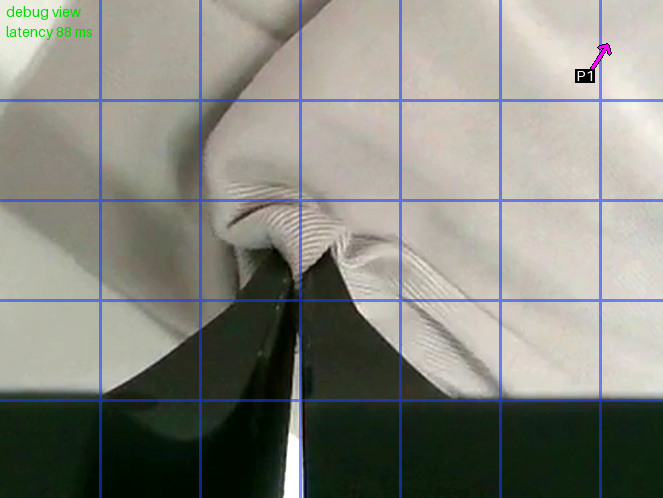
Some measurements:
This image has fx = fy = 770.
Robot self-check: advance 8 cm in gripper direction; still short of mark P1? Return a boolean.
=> false
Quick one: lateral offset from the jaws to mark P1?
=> The lateral offset of mark P1 from the gripper fingertips is 6.3 cm right.
